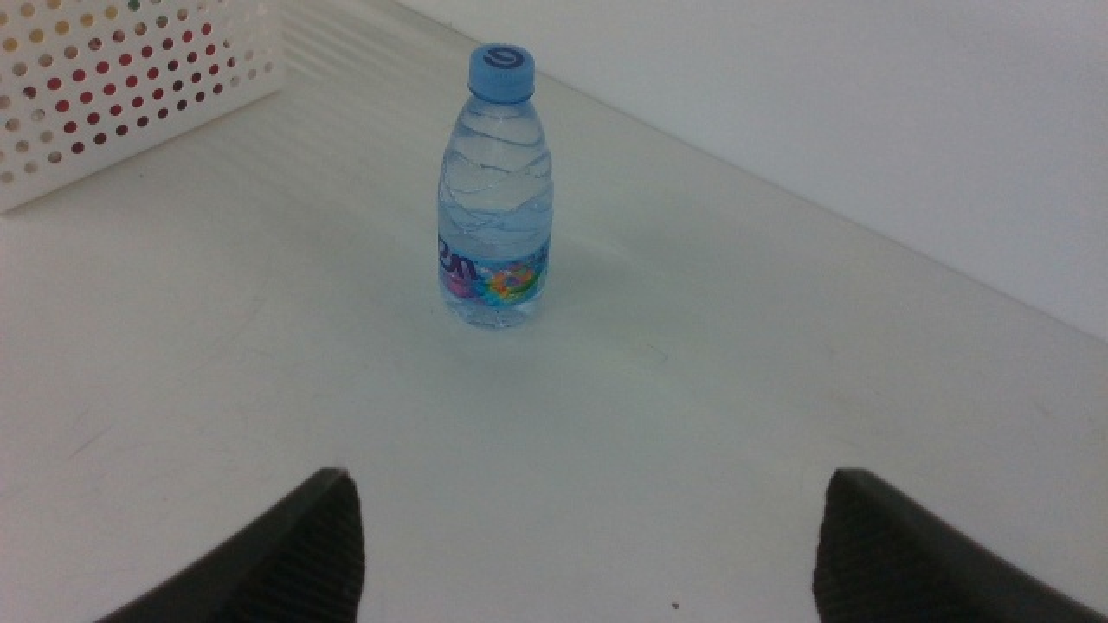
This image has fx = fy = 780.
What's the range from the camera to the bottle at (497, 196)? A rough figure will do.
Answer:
The depth is 41 centimeters.
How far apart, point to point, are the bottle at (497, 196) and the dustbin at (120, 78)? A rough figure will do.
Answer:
I get 31 centimeters.
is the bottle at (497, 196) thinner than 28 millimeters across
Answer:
No.
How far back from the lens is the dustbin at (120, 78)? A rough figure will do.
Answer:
The camera is 54 centimeters from the dustbin at (120, 78).
